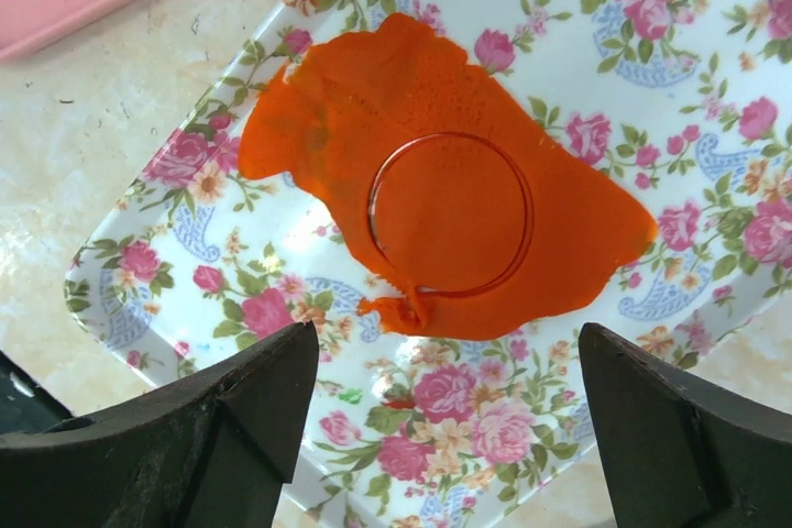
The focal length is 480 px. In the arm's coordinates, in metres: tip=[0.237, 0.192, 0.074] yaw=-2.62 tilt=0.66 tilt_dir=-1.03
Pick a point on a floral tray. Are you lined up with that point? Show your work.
Floral tray: at (730, 103)
Going straight down, the gripper lands at: (449, 287)
Offset right in the picture ≈ 0.112 m
Offset up in the picture ≈ 0.076 m
Picture right, in the arm's axes = (cos(yaw), sin(yaw)) = (cos(-2.62), sin(-2.62)) = (-0.867, -0.498)
Picture up, in the arm's axes = (-sin(yaw), cos(yaw)) = (0.498, -0.867)
Move = offset right × picture right + offset up × picture up = 0.112 × (-0.867, -0.498) + 0.076 × (0.498, -0.867) = (-0.059, -0.122) m
Target = tip + move = (0.237, 0.192) + (-0.059, -0.122) = (0.178, 0.070) m
Length of the move = √((-0.059)² + (-0.122)²) = 0.136 m
Lined up (within 0.02 m)? 0.136 ≥ 0.02, so no
